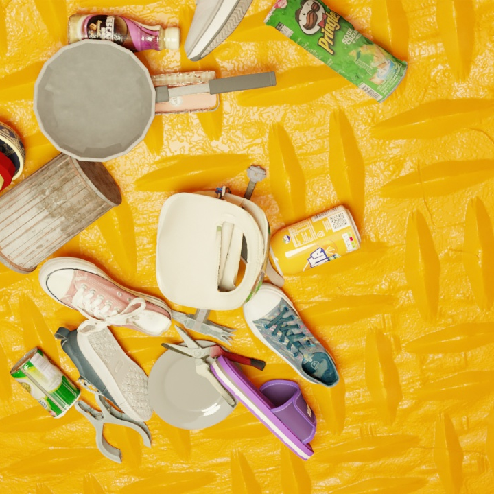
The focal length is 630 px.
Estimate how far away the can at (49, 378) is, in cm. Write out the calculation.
Edge pixels: (19, 359), (69, 408)
Actual size across the view ≈ 12.8 cm
Apparent size = √((69 − 19)² + (408 − 359)²) = 70 px
Depth = focal length × actual size / apparent size = 630 × 12.8 / 70 = 115.2 cm
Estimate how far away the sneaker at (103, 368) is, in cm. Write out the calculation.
Edge pixels: (64, 327), (143, 421)
Actual size across the view ≈ 21.9 cm
Apparent size = √((143 − 64)² + (421 − 327)²) = 123 px
Depth = focal length × actual size / apparent size = 630 × 21.9 / 123 = 112.2 cm
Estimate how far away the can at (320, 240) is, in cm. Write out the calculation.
Edge pixels: (270, 259), (355, 224)
Actual size across the view ≈ 15.2 cm
Apparent size = √((355 − 270)² + (259 − 224)²) = 92 px
Depth = focal length × actual size / apparent size = 630 × 15.2 / 92 = 104.1 cm
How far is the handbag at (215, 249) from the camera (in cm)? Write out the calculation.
Edge pixels: (214, 195), (214, 310)
Actual size across the view ≈ 18.3 cm
Apparent size = 310 − 195 = 115 px
Depth = focal length × actual size / apparent size = 630 × 18.3 / 115 = 100.3 cm
